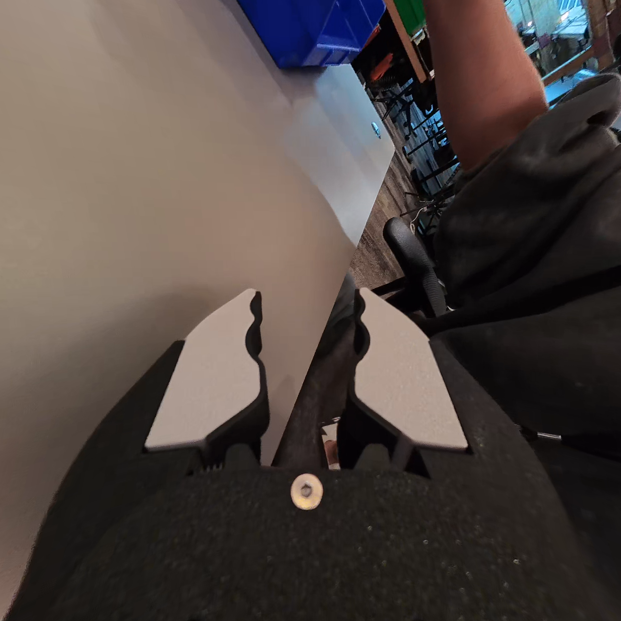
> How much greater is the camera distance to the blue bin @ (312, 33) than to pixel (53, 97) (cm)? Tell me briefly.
Roughly 14.1 cm farther from the camera.
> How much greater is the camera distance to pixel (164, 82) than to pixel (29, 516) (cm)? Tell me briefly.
Roughly 9.4 cm farther from the camera.
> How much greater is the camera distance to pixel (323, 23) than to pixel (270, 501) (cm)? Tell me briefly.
Roughly 21.7 cm farther from the camera.
